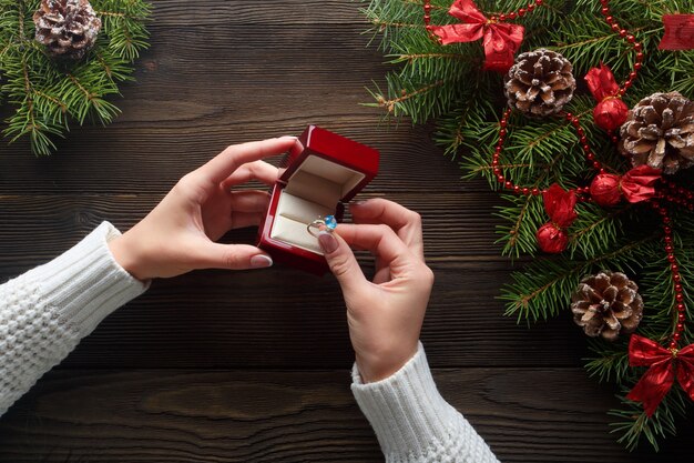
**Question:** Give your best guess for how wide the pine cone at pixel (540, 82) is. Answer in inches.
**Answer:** 2.3 in

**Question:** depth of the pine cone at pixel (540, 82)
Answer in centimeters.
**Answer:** 75.1 cm

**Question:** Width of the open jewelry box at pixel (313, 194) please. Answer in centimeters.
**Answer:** 5.8 cm

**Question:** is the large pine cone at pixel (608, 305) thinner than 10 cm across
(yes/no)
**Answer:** yes

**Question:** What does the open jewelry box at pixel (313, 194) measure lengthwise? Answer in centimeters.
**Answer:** 11.2 cm

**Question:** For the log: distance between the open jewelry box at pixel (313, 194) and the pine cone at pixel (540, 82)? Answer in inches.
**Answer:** 8.1 in

